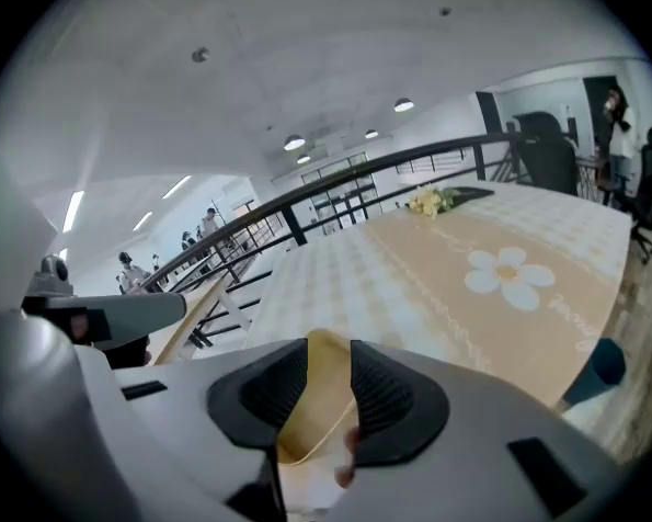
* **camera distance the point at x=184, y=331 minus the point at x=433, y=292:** 31.9 centimetres
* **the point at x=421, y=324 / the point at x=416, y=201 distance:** 55.8 centimetres
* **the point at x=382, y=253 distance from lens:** 44.4 centimetres
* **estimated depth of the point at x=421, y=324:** 22.2 centimetres
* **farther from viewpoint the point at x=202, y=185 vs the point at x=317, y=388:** The point at x=202, y=185
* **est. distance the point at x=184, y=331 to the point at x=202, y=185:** 565.5 centimetres
